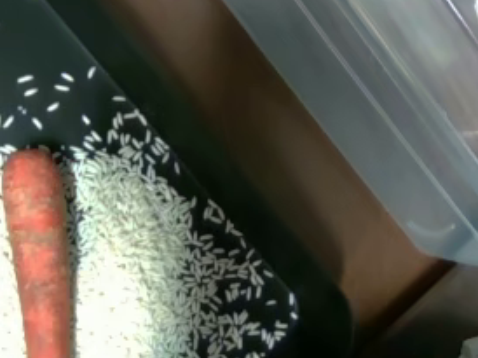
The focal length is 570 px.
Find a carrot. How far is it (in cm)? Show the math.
Location: (30, 182)
Edges: (18, 292), (70, 284)
Size in the image = sqrt((70 - 18)^2 + (292 - 284)^2) = 53 px
Physical size: about 2.3 cm
Distance from the camera = focal length * physical size / size in the image = 570 * 2.3 / 53 = 24.7 cm
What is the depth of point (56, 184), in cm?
25.9
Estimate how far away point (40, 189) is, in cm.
25.4
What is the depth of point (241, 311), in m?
0.302
